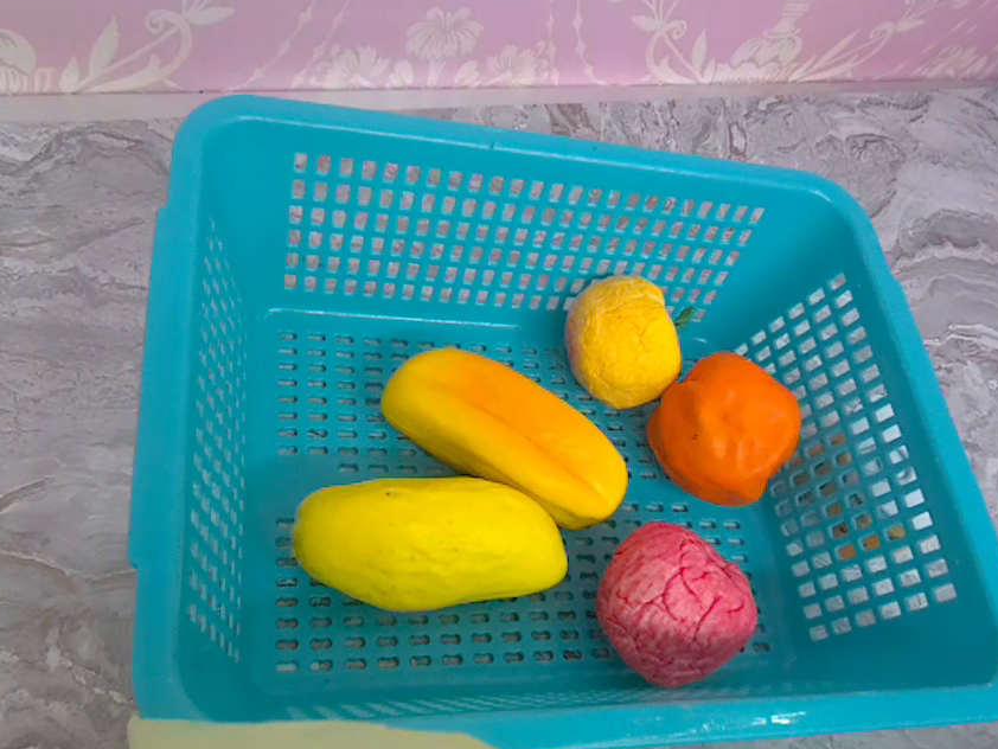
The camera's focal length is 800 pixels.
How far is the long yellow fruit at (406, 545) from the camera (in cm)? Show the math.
Actual span ≈ 12.1 cm
Opposite edges: (293, 548), (562, 542)
Span in the image = √((562 − 293)² + (548 − 542)²) = 269 px
Distance from the camera = focal length × actual span ÷ span in the image = 800 × 12.1 ÷ 269 = 36.0 cm
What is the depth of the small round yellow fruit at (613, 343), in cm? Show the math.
Actual span ≈ 5.6 cm
Opposite edges: (568, 353), (676, 330)
Span in the image = √((676 − 568)² + (353 − 330)²) = 110 px
Distance from the camera = focal length × actual span ÷ span in the image = 800 × 5.6 ÷ 110 = 40.7 cm
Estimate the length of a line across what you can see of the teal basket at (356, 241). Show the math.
Actual span ≈ 35.4 cm
Opposite edges: (142, 401), (976, 484)
Span in the image = √((976 − 142)² + (484 − 401)²) = 838 px
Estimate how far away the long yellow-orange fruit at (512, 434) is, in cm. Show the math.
Actual span ≈ 12.4 cm
Opposite edges: (396, 372), (623, 494)
Span in the image = √((623 − 396)² + (494 − 372)²) = 258 px
Distance from the camera = focal length × actual span ÷ span in the image = 800 × 12.4 ÷ 258 = 38.4 cm
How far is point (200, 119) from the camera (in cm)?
34.1
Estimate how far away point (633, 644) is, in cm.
35.5
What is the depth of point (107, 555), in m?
0.360
